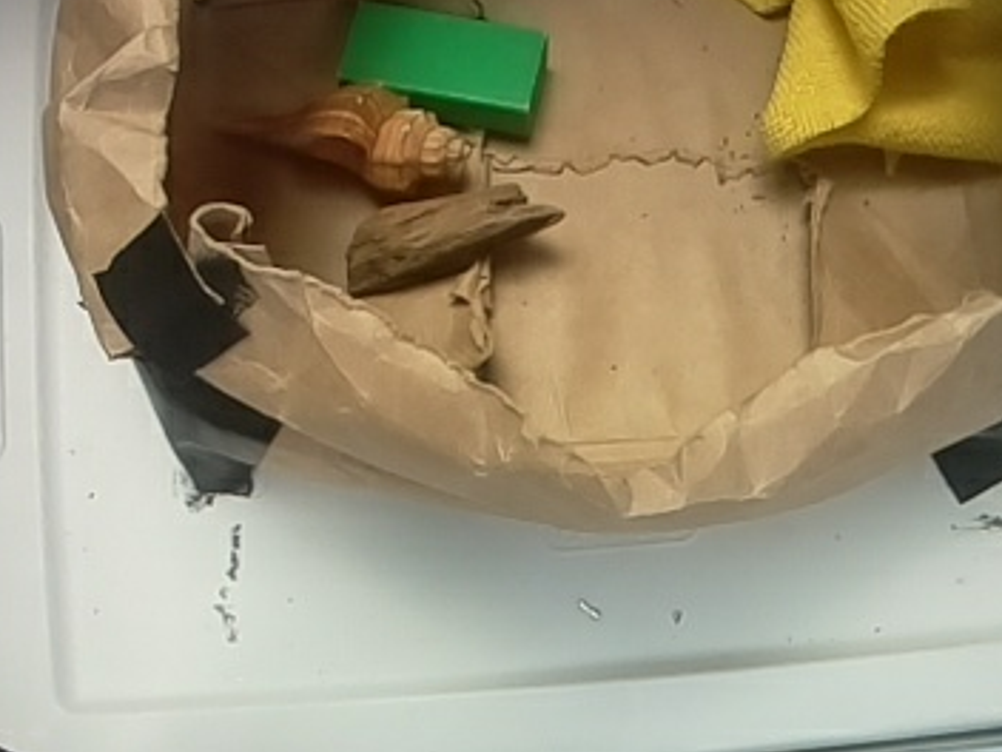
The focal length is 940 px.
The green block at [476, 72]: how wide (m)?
0.031 metres

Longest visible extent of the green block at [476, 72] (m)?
0.064 metres

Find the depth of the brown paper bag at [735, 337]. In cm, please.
29.8 centimetres

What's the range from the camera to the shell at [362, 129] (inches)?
10.8 inches

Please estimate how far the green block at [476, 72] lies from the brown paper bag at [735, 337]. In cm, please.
11.6 centimetres

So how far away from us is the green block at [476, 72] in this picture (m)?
0.290 metres

